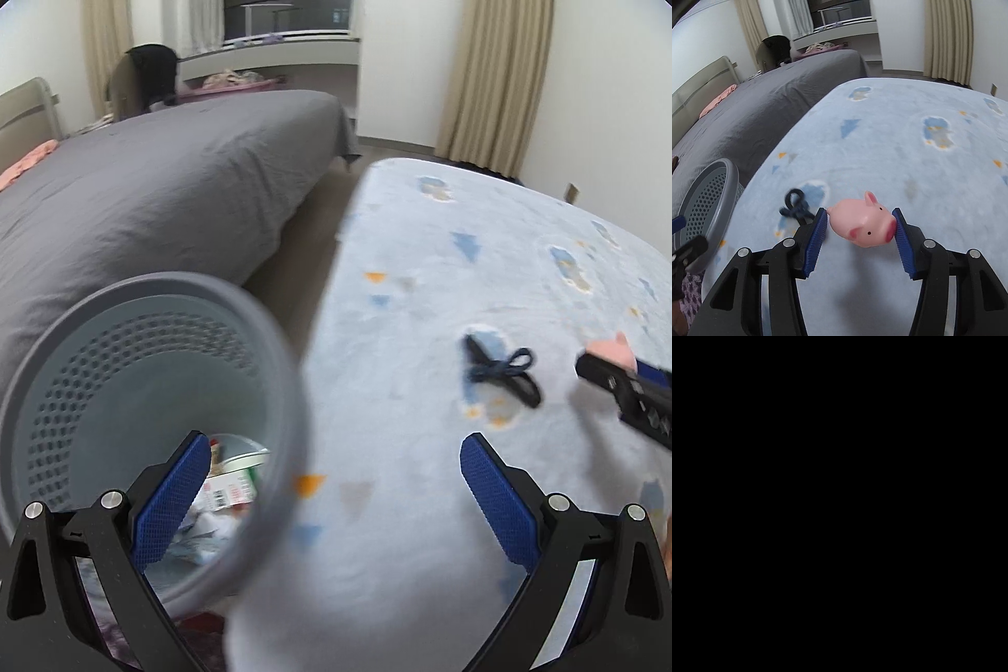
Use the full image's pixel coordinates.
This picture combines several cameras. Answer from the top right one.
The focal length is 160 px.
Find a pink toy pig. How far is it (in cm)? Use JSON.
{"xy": [863, 223], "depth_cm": 9.4}
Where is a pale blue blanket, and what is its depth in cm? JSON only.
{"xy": [909, 144], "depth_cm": 21.1}
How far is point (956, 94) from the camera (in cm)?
29.7
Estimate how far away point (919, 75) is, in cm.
149.9
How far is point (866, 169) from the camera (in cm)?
19.6
